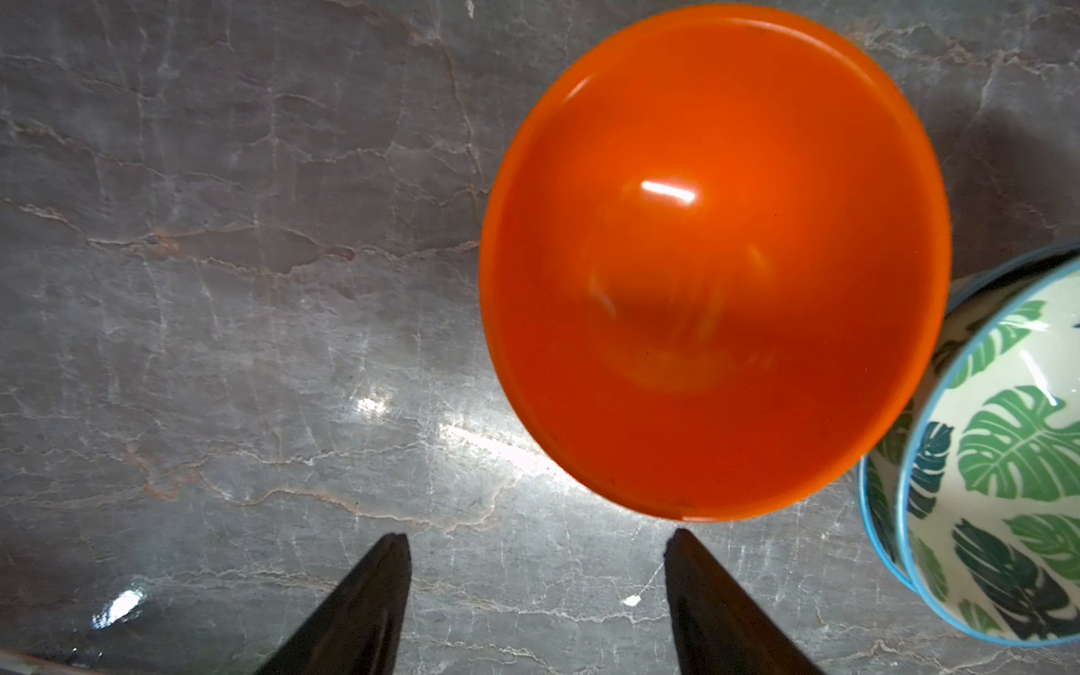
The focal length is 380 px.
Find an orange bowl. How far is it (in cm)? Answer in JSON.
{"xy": [714, 244], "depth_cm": 12.2}
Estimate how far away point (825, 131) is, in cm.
9.4
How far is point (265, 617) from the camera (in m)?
0.18
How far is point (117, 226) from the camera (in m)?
0.14
